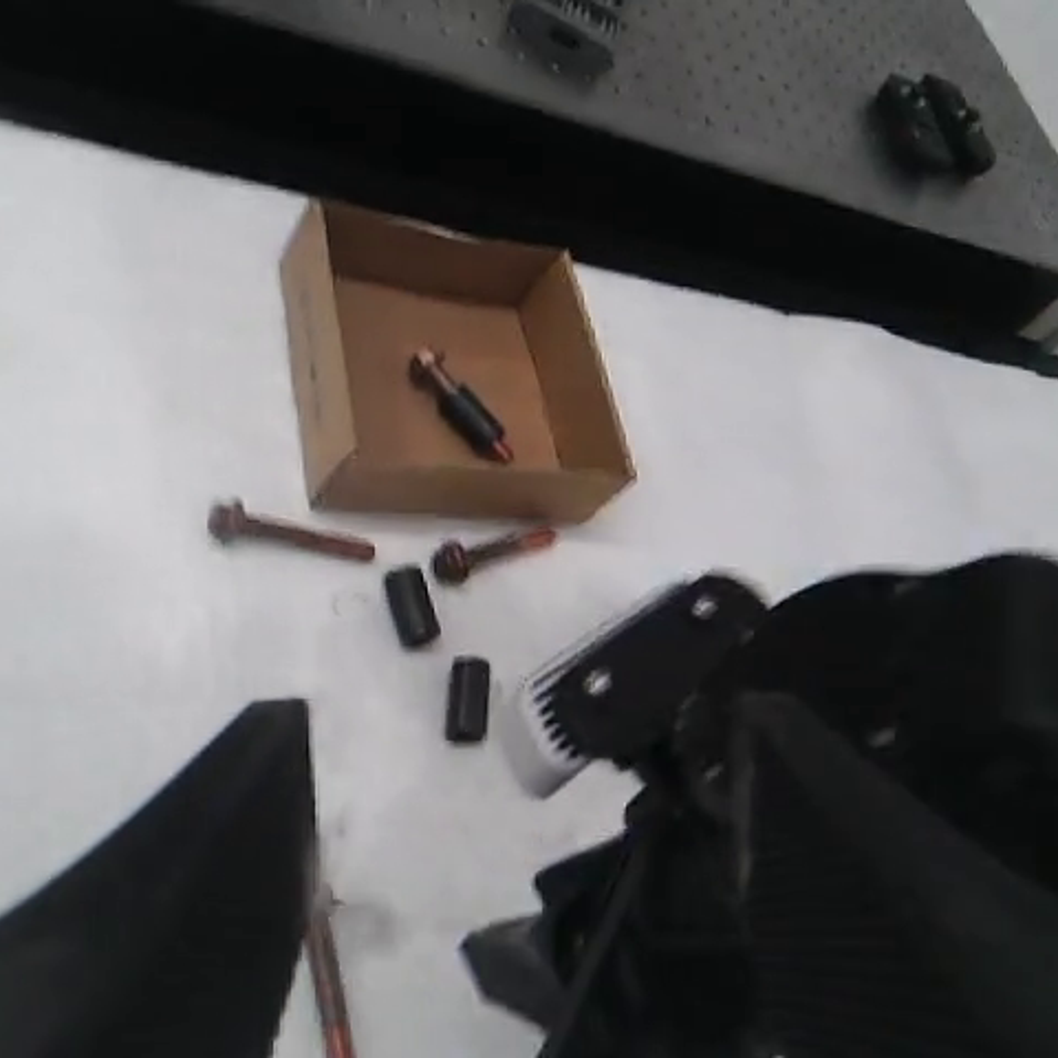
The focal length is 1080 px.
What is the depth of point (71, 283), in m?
0.492
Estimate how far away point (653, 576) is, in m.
0.567
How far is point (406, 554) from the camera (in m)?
0.500
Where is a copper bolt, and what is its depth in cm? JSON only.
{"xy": [230, 523], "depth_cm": 45.0}
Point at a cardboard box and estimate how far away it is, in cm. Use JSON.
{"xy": [378, 287], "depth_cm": 57.8}
